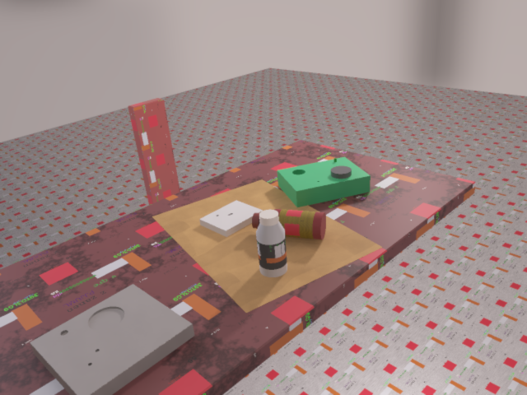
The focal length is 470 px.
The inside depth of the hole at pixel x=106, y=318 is 0.004 m.
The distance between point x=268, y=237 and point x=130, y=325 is 0.237 m.
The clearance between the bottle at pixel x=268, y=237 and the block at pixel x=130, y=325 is 0.161 m.
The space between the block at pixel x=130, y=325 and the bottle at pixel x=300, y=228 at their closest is 0.242 m.
